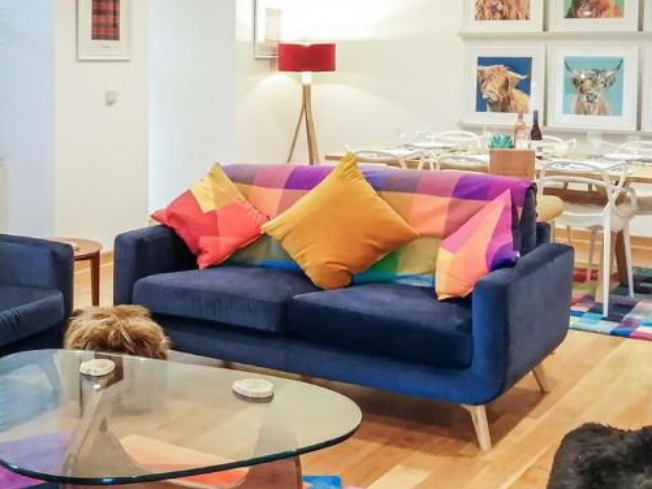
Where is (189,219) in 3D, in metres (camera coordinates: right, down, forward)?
(-0.60, -0.11, 4.90)

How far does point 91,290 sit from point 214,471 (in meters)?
3.25

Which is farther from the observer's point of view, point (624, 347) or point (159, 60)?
point (159, 60)

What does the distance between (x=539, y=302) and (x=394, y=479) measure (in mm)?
940

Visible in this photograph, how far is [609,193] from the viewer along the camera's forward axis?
20.0ft

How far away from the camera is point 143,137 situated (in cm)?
765

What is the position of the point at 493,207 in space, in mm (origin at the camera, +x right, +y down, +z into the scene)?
(639, -145, 4392)

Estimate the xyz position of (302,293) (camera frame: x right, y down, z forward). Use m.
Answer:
(-0.09, 0.19, 4.40)

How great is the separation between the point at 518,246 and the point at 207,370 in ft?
5.09

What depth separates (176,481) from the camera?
3149 mm

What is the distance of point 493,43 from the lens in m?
8.54

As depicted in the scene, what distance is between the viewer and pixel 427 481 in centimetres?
379

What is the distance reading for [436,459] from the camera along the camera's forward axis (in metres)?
4.00

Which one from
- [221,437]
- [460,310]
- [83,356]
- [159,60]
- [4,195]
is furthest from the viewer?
[159,60]

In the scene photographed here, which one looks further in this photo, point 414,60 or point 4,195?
point 414,60

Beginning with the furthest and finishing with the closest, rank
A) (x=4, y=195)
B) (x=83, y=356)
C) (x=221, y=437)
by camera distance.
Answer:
(x=4, y=195) > (x=83, y=356) > (x=221, y=437)

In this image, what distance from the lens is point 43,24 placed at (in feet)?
22.0

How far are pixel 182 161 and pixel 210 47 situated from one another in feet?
2.94

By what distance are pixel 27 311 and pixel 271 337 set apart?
93cm

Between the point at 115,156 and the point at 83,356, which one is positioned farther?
the point at 115,156

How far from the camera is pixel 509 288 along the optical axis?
3975 mm

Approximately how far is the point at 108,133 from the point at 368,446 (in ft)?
12.6

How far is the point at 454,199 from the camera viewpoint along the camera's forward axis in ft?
15.0
